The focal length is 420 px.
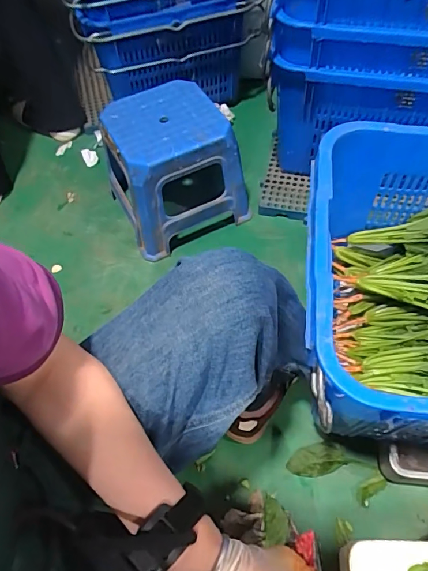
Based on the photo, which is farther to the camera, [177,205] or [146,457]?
[177,205]

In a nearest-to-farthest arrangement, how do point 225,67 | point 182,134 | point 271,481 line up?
point 271,481 < point 182,134 < point 225,67

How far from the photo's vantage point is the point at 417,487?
0.712 metres

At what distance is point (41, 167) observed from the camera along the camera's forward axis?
1.166 meters

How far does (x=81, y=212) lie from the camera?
1.080m

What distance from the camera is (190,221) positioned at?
910 mm

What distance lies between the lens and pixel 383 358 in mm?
612

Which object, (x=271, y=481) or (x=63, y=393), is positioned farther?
(x=271, y=481)

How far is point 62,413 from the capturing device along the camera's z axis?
1.149ft

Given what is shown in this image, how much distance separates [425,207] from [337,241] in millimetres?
153

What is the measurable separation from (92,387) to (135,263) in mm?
633

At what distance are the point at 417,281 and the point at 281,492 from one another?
1.389ft

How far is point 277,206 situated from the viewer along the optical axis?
0.999 meters

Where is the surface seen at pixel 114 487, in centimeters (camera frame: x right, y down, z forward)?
(-8.2, 16.6, 34.3)

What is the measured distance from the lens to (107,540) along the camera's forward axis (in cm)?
32.8

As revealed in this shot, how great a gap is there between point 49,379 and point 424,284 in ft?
1.845

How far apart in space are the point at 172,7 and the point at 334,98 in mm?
409

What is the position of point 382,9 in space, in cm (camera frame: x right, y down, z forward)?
(26.7, -43.6, 65.7)

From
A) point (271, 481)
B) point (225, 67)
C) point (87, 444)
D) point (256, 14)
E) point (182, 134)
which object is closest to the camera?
point (87, 444)

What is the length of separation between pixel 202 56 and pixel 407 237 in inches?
27.69

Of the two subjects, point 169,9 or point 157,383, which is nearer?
point 157,383

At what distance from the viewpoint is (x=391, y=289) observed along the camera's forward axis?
668 millimetres

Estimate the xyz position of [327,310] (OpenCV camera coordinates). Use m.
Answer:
(0.124, 0.027, 0.456)
